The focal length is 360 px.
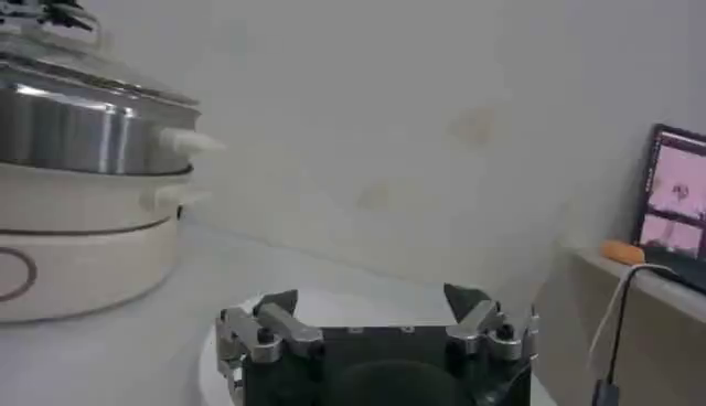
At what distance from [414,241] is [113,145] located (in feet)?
1.665

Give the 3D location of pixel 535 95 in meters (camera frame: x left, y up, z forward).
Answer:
(-0.320, 0.200, 0.634)

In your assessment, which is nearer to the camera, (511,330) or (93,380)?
(511,330)

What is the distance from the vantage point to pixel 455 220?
67.7 centimetres

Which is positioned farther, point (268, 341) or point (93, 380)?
point (93, 380)

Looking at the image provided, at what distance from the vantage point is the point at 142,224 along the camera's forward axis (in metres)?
0.370

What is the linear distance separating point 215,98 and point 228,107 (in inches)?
1.18

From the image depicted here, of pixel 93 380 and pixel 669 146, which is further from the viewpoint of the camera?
pixel 669 146

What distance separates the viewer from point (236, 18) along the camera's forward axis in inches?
25.12

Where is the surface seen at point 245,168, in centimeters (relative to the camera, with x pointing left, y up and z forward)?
(20.7, 7.5, 67.5)

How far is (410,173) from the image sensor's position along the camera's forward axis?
0.665 m

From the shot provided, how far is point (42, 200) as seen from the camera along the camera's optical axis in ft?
0.975

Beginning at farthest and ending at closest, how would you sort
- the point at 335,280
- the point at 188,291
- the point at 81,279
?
the point at 335,280 > the point at 188,291 > the point at 81,279

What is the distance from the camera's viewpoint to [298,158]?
0.669 metres

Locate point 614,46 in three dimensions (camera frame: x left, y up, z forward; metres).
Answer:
(-0.452, 0.281, 0.618)

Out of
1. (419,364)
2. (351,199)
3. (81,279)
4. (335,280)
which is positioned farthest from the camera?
(351,199)

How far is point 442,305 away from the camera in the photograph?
61.8 centimetres

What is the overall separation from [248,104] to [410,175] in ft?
1.074

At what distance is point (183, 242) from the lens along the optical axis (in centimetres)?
60.2

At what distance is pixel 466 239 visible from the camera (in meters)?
0.683

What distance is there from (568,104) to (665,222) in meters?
0.272

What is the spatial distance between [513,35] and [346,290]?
1.703 ft

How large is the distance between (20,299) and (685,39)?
0.989m
